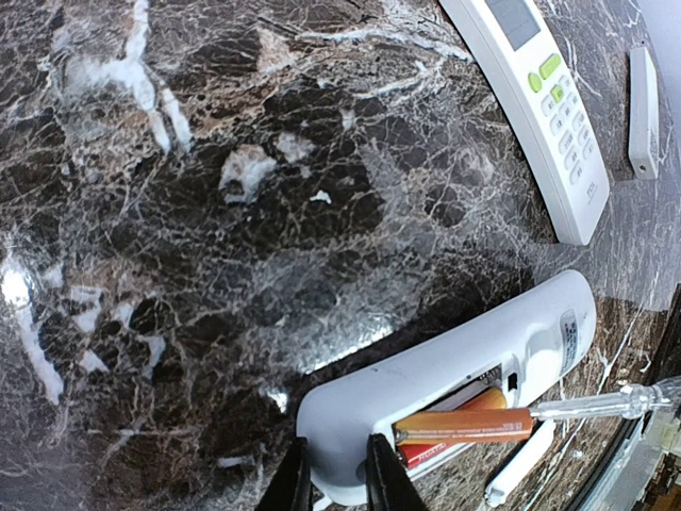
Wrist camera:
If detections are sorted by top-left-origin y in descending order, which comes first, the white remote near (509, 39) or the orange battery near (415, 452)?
the orange battery
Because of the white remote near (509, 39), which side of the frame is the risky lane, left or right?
right
